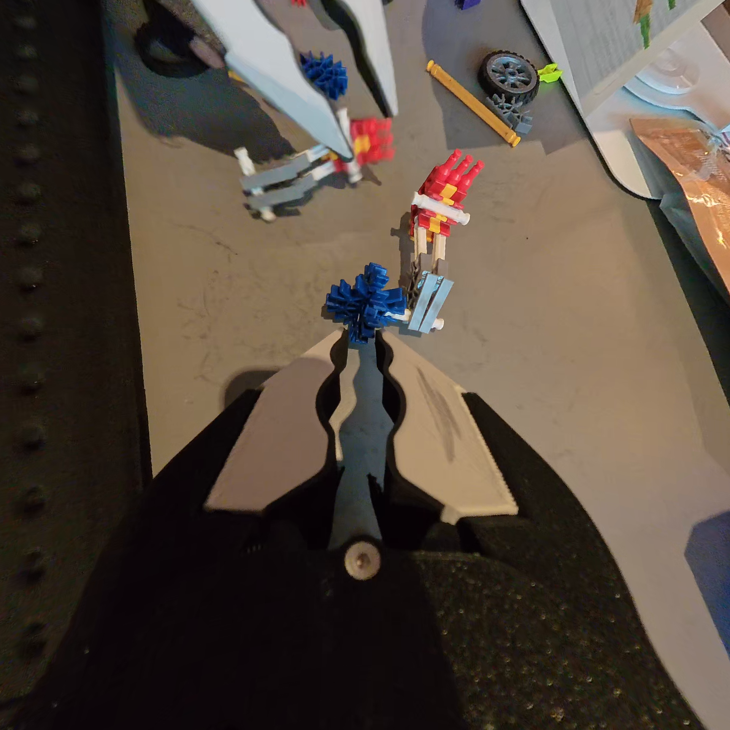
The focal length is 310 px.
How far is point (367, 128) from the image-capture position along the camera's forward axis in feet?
0.533

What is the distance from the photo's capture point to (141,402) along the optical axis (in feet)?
0.466

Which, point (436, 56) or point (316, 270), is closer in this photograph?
point (316, 270)

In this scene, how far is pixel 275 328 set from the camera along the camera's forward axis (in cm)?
16.0

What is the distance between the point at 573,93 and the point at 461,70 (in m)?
0.086

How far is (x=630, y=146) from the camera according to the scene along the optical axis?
22.1 cm

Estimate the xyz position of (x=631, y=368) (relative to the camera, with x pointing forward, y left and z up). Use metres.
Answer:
(0.177, -0.155, -0.002)

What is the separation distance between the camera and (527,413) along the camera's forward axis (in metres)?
0.163

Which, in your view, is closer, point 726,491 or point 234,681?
point 234,681

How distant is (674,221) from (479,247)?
13.6 cm

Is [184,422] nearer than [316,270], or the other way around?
[184,422]

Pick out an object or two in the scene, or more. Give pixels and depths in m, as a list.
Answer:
- black perforated panel (59, 276): 0.130 m
- assembly (276, 185): 0.173 m

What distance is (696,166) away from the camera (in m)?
0.203

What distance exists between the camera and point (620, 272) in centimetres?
19.5

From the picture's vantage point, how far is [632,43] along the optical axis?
0.162 metres

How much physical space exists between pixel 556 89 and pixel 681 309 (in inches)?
7.39

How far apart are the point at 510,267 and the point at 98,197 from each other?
223 mm

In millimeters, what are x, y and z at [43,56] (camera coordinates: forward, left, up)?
(157, 165, 158)
